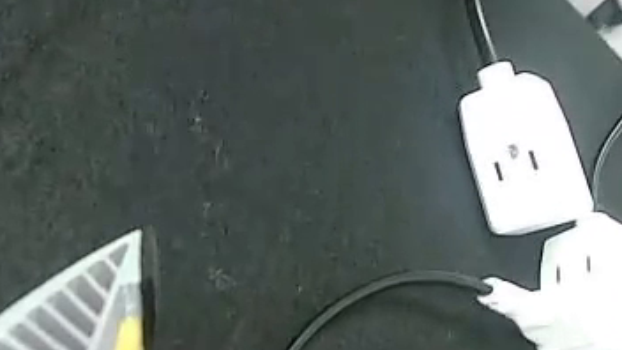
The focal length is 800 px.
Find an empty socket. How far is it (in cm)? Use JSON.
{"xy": [518, 158], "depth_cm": 26.4}
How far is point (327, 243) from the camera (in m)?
0.23
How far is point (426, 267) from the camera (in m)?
0.25
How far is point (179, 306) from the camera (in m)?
0.19
